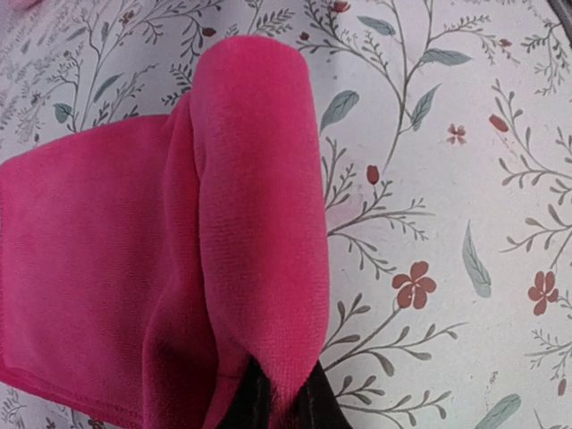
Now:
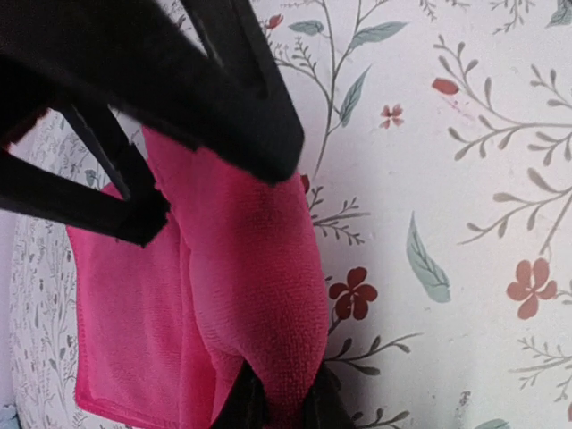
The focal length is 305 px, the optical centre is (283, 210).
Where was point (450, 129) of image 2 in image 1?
[500, 159]
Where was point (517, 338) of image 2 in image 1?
[531, 329]
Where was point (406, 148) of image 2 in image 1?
[467, 165]
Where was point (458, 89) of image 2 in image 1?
[507, 129]
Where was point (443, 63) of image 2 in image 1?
[498, 104]
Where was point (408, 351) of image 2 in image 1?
[456, 338]
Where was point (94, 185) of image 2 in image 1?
[67, 123]
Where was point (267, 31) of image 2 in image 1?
[332, 13]
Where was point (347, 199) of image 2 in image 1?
[415, 198]
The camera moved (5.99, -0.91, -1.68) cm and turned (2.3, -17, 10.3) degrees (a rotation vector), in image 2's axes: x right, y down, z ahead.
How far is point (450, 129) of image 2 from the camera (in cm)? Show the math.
Match in image 1: (500, 159)
Lens distortion: too large to triangulate
Estimated depth ~ 9.8 cm
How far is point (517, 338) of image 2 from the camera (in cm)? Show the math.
Match in image 1: (531, 329)
Lens distortion: too large to triangulate
Estimated depth ~ 7.2 cm
